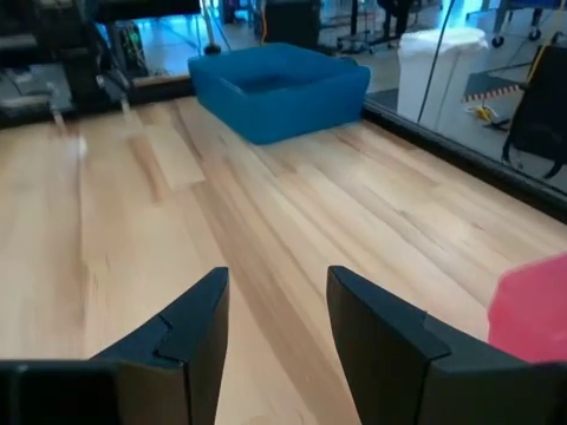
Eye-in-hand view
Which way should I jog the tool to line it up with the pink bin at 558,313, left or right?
right

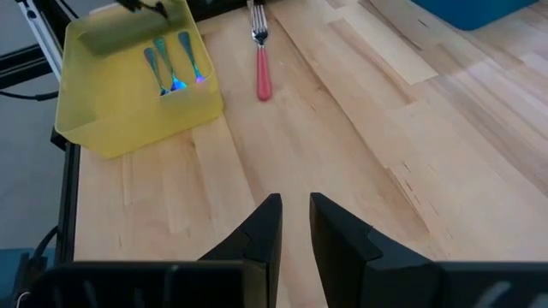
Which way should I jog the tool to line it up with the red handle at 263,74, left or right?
left

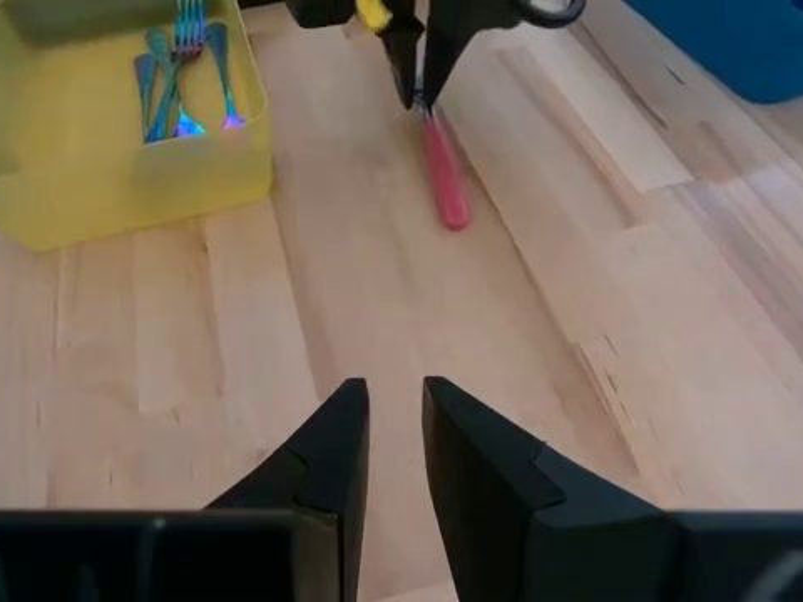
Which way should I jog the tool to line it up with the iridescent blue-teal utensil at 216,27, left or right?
left

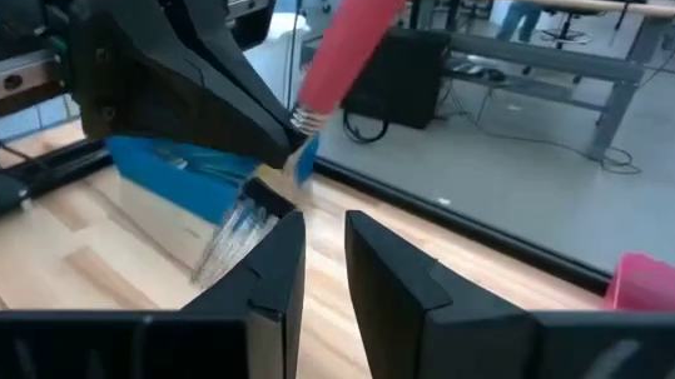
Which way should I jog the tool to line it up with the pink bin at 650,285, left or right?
right

